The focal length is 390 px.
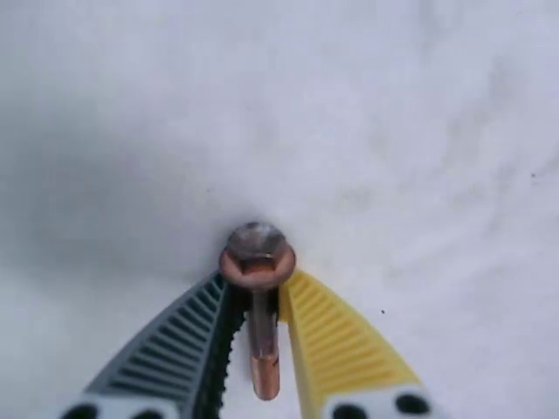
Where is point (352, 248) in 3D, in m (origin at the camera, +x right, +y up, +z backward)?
(0.021, -0.011, -0.116)

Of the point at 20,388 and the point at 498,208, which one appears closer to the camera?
the point at 498,208

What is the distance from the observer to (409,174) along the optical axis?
10.3 cm

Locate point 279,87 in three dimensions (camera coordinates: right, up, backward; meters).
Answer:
(0.000, 0.028, -0.089)

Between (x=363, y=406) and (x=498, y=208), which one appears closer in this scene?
(x=363, y=406)

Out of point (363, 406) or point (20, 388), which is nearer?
point (363, 406)

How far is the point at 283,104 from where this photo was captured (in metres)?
0.091

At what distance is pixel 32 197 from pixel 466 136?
0.366 ft

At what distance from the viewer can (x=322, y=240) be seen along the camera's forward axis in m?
0.114

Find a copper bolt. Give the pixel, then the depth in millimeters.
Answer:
(260, 301), 114 millimeters

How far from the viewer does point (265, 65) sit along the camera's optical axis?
0.282 ft

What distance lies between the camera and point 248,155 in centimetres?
9.9

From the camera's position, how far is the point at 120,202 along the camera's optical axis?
0.340 ft

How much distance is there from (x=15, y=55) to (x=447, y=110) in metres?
0.097

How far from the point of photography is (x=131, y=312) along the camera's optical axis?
0.407ft

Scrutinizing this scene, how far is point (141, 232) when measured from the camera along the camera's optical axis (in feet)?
0.356

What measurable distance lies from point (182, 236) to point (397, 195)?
60 mm
